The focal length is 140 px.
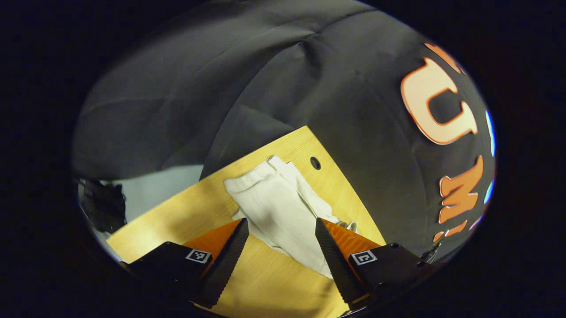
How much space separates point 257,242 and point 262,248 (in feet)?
0.071

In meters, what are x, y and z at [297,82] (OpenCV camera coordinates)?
(0.052, -0.321, 0.434)

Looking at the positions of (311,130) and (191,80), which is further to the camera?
(311,130)

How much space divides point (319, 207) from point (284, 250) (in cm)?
19.0

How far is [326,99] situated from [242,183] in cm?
45.1

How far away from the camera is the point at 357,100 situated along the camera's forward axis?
422 millimetres

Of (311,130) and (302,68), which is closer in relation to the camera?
(302,68)

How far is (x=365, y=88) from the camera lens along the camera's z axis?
0.378m

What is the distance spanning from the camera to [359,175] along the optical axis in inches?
22.30

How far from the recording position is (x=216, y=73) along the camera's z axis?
32.1 cm

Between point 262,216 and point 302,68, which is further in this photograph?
point 302,68

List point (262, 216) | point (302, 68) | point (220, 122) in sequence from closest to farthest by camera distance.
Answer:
point (262, 216), point (302, 68), point (220, 122)

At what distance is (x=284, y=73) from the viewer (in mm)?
405

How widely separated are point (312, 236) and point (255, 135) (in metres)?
0.489

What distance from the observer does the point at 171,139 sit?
423 millimetres

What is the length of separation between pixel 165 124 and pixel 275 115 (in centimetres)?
44.5

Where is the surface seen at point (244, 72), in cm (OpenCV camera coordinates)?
(-12.6, -33.3, 37.1)

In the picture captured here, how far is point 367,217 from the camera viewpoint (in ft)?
1.935

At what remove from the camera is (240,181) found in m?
0.292

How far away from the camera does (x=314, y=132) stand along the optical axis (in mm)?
617

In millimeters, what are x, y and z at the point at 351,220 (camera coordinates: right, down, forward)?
(299, 291, 514)

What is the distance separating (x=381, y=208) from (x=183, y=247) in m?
0.754

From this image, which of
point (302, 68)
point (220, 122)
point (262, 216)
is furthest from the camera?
point (220, 122)
